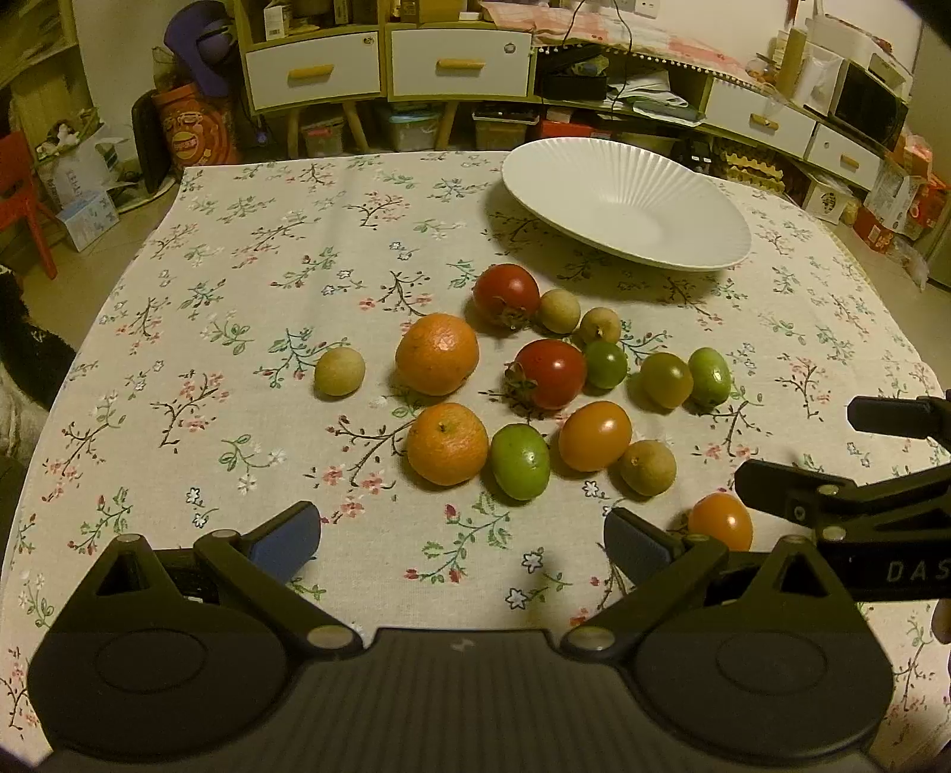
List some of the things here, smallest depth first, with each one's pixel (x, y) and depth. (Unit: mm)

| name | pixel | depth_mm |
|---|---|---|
| orange cherry tomato | [721, 516] | 170 |
| green cherry tomato | [519, 458] | 191 |
| orange cherry tomato | [597, 434] | 197 |
| red tomato | [545, 374] | 215 |
| green cherry tomato | [711, 374] | 219 |
| green cherry tomato | [666, 379] | 220 |
| green cherry tomato | [607, 363] | 228 |
| red tomato | [508, 295] | 241 |
| white plate | [635, 203] | 352 |
| clear plastic storage box | [323, 135] | 1072 |
| clear plastic storage box | [409, 128] | 1076 |
| clear plastic storage box | [498, 127] | 1083 |

